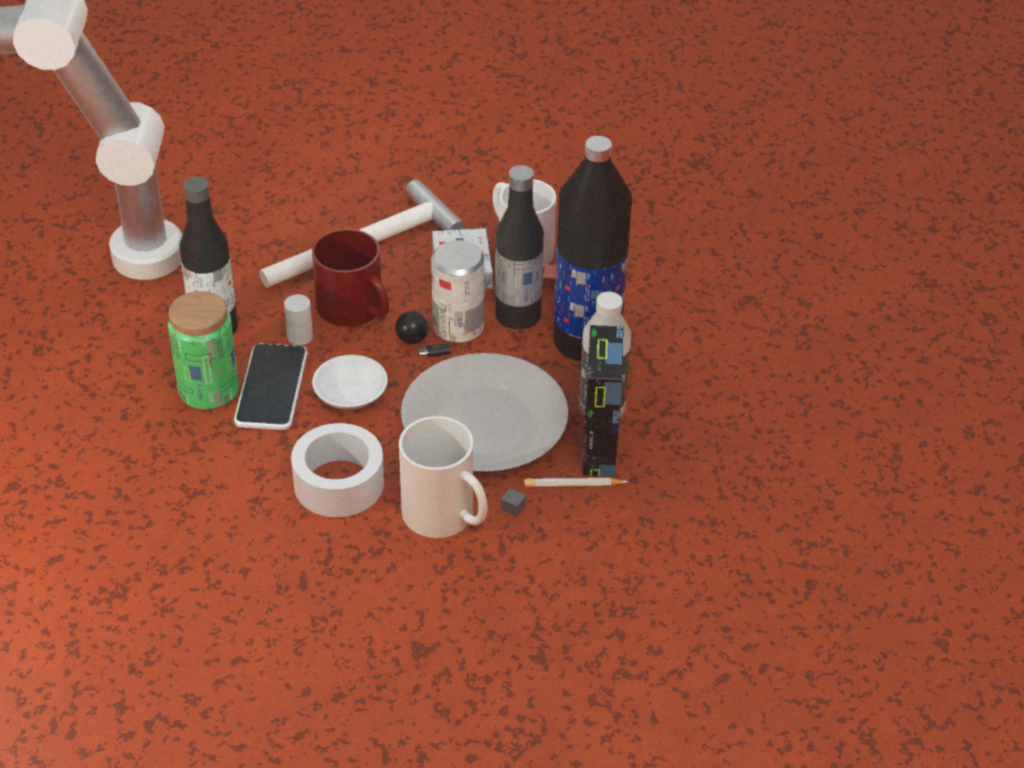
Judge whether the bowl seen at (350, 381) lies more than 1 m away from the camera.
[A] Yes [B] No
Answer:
A
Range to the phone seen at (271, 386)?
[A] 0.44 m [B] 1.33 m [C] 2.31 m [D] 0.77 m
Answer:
C
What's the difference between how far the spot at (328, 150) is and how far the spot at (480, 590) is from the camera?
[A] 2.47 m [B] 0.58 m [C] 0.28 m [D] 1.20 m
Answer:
B
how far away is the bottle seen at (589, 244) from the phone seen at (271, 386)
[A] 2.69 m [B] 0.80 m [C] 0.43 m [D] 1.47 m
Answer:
C
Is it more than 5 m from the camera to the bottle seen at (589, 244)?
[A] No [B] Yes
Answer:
A
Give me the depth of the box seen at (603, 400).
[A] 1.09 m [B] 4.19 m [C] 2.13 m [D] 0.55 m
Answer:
C
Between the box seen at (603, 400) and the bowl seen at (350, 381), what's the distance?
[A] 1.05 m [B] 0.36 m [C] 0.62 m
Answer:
B
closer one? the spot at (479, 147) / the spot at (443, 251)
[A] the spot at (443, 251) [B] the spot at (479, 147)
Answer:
A
